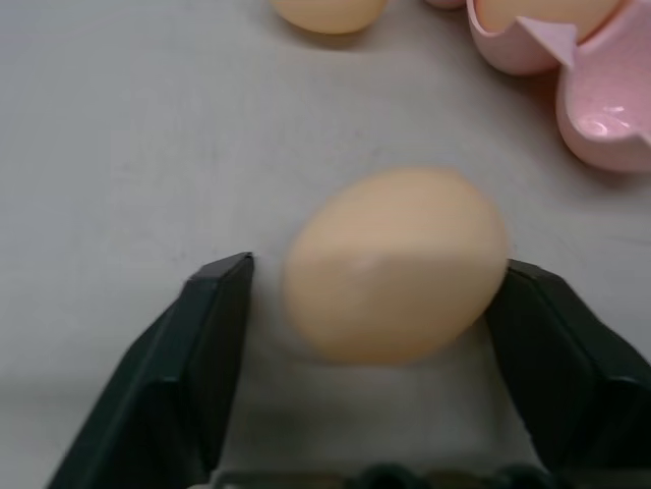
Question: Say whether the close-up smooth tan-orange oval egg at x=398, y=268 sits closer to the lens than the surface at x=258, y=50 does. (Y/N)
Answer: Y

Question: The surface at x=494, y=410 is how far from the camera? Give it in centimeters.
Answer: 8.6 cm

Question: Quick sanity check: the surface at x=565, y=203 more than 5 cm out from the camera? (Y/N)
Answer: Y

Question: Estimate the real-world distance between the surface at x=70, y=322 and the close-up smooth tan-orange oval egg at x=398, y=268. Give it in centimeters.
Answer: 7.4 cm

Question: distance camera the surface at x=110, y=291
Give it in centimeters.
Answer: 9.5 cm

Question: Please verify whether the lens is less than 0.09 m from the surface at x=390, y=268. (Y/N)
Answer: Y

